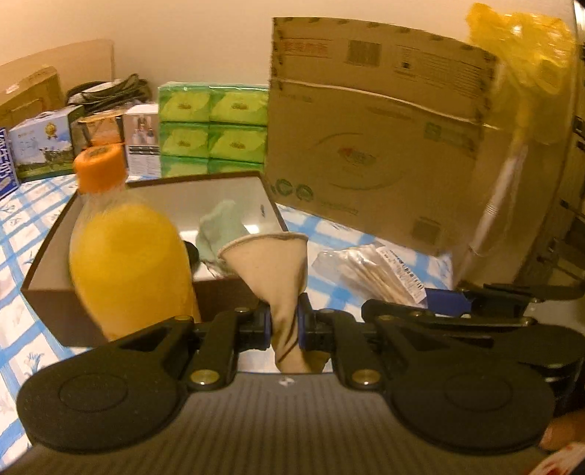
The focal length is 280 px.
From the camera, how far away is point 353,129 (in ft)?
1.471

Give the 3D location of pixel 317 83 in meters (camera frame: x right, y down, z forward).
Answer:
(0.045, -0.270, 0.432)

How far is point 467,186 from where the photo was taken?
1.329 feet

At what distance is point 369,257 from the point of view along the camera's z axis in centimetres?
18.1

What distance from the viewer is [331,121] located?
0.461 meters

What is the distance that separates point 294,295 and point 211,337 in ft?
0.192

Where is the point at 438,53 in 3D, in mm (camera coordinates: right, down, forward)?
(228, -281, 309)

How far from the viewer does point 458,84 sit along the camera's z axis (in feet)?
1.054

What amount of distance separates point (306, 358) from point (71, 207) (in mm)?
452

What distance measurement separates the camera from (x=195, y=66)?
1108 millimetres

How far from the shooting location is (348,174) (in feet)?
1.644

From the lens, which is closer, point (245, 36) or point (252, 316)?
point (252, 316)

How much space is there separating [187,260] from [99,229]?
0.068m

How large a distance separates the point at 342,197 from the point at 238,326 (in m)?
0.467

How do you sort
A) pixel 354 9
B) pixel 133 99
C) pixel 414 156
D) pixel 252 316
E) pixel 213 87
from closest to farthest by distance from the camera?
pixel 252 316 < pixel 414 156 < pixel 213 87 < pixel 354 9 < pixel 133 99

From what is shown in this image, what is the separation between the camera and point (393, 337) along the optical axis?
0.263 ft

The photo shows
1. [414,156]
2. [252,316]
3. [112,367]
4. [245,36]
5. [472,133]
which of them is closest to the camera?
[112,367]

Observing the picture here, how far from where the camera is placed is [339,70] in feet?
1.314

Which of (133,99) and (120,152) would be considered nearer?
(120,152)

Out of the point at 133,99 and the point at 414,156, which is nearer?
the point at 414,156

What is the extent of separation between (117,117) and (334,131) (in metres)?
0.600

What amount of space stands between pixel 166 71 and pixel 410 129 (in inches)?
54.17

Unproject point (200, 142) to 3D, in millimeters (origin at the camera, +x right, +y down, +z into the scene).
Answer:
(-208, -215, 574)
